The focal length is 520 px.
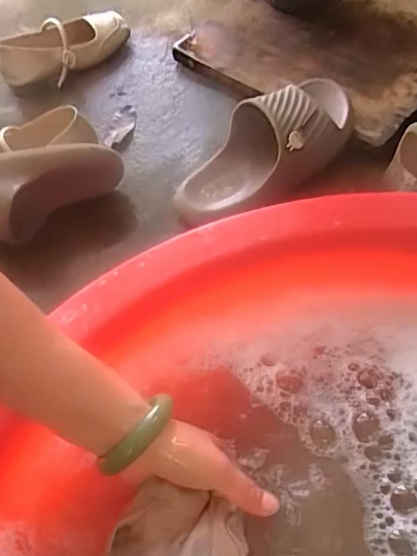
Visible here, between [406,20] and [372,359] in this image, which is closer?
[372,359]

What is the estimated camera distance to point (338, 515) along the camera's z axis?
37.0 centimetres

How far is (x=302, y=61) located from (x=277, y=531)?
625mm

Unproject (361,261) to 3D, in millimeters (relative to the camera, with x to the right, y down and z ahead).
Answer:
(136, -14, 458)

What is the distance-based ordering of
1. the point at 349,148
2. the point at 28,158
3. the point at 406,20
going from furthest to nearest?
the point at 406,20 → the point at 349,148 → the point at 28,158

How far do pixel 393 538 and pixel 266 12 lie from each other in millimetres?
756

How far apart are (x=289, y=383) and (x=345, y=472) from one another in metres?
0.082

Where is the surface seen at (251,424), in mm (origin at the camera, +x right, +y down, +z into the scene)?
(35, 120, 414)

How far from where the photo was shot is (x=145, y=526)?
377 mm

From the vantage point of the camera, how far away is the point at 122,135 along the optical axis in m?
0.787

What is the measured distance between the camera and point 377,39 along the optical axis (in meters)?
0.780

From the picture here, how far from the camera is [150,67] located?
0.861 metres

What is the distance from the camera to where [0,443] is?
0.357 meters

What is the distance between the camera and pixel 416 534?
35.9cm

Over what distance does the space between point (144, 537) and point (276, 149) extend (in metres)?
0.453

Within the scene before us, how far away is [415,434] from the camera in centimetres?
39.4

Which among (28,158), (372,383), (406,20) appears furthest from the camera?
(406,20)

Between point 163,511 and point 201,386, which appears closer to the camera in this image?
point 163,511

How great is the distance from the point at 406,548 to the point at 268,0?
78.1cm

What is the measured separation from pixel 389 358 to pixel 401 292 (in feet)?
0.219

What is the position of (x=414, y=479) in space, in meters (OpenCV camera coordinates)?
(0.155, 0.152, 0.377)

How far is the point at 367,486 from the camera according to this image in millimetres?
380

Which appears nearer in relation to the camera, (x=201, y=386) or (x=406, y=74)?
(x=201, y=386)
